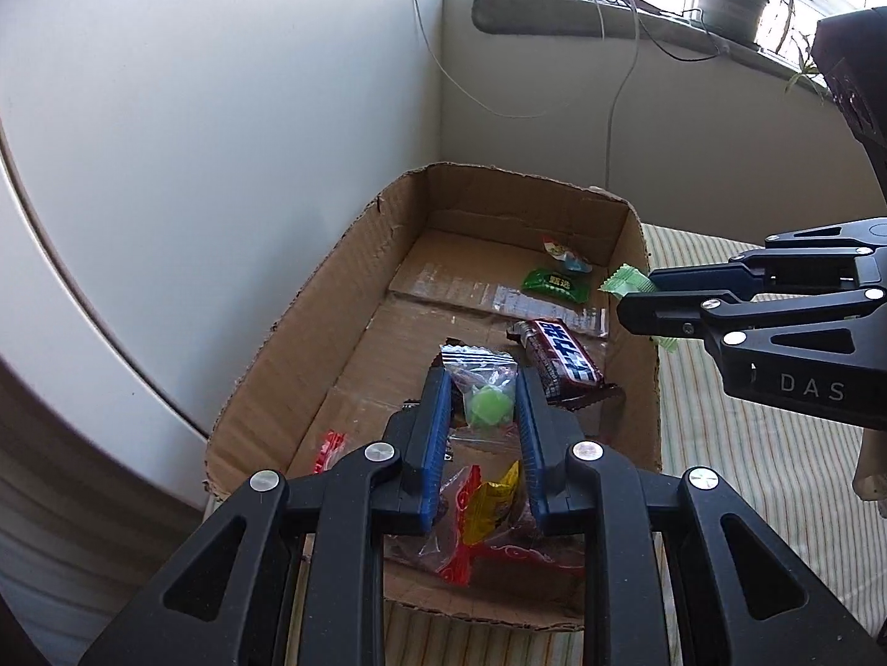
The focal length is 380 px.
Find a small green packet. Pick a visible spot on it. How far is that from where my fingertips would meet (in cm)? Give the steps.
Where the fingertips would meet: at (482, 381), depth: about 13.1 cm
Small green packet: at (568, 287), depth: about 26.3 cm
Forward = object depth - fingertip depth = 26.3 - 13.1 = 13.2 cm
Right of the fingertips: about 5.9 cm
Down from the fingertips: about -3.1 cm
Straight-line distance = sqrt(forward^2 + right^2 + down^2) = sqrt(13.2^2 + 5.9^2 + (-3.1)^2) = 14.8 cm
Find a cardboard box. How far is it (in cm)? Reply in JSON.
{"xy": [436, 259], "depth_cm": 28.4}
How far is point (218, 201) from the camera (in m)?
0.162
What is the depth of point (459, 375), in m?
0.122
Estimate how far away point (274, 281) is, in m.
0.228
